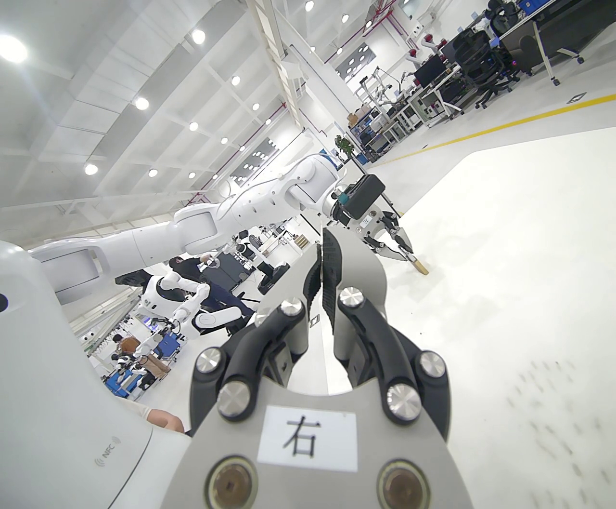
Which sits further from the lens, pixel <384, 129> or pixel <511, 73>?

pixel <384, 129>

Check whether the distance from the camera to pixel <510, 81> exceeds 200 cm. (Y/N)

Y

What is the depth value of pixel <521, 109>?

233 cm

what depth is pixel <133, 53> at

239 cm

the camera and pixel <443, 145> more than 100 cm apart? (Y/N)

Y

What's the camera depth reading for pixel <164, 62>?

277 cm

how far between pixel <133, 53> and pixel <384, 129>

516 cm

